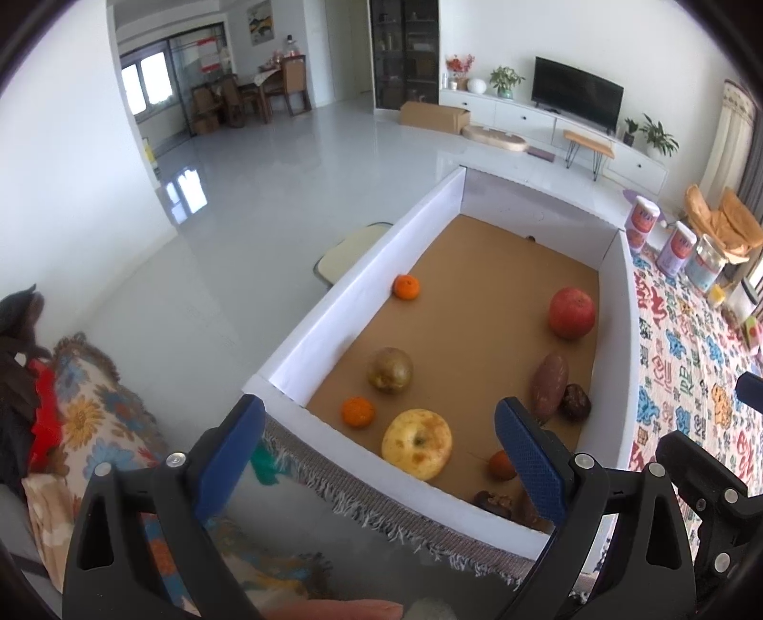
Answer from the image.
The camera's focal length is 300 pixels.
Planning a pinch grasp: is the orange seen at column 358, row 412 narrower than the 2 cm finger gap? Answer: no
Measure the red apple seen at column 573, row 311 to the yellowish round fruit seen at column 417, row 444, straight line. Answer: 24 cm
